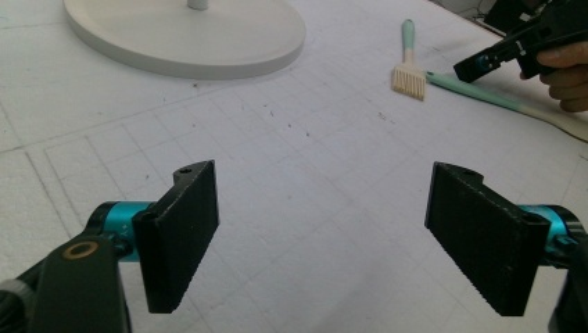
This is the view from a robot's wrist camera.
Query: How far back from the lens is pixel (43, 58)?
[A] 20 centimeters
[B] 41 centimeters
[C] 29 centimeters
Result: [A] 20 centimeters
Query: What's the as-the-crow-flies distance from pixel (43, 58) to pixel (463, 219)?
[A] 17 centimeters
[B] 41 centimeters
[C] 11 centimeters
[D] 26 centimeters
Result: [D] 26 centimeters
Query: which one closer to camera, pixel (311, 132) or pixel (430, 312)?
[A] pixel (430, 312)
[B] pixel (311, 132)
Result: [A] pixel (430, 312)
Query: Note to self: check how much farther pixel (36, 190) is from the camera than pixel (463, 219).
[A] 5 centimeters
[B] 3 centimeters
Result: [A] 5 centimeters
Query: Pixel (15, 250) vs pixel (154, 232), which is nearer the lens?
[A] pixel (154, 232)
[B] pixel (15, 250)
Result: [A] pixel (154, 232)
